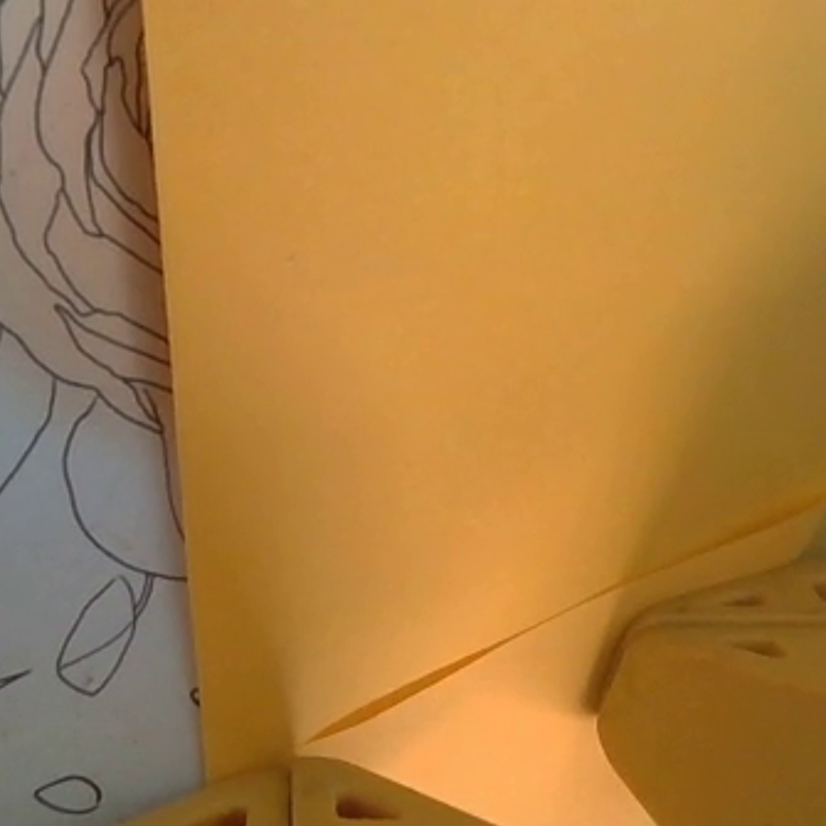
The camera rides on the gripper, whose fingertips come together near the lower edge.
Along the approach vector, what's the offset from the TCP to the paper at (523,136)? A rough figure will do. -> Roughly 0.02 meters.
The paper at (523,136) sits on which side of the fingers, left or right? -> It's right for the paper at (523,136).
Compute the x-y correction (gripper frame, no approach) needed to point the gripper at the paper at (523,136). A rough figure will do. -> You'd move 0.02 meters to the right and 0.06 meters up.
